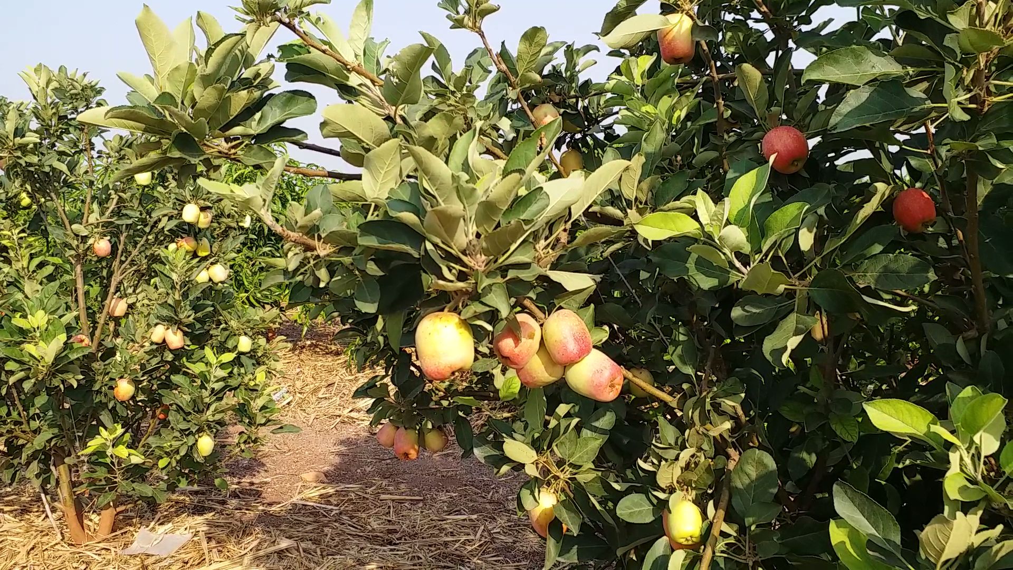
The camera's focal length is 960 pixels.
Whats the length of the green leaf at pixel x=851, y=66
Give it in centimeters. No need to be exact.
Approx. 9 cm

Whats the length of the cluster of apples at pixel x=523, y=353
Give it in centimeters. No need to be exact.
Approx. 21 cm

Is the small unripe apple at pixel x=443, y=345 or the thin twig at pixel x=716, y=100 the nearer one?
The small unripe apple

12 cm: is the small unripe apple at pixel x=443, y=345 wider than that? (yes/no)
No

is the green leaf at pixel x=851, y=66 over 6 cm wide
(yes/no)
No

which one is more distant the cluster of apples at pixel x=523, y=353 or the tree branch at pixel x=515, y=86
The tree branch

